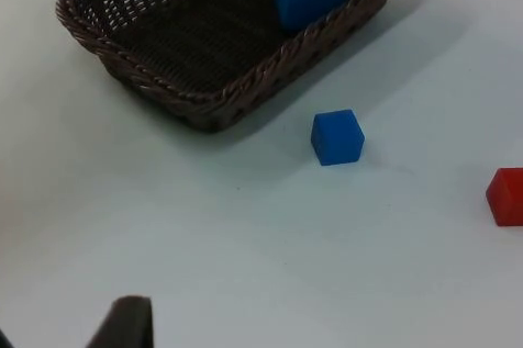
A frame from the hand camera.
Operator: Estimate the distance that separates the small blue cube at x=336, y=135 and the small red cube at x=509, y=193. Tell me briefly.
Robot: It's about 11.7 cm.
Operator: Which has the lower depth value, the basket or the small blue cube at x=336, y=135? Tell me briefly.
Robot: The small blue cube is nearer.
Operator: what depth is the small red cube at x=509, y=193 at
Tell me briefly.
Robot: Somewhere near 44.3 cm.
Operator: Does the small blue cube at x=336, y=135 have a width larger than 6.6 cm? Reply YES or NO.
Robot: NO.
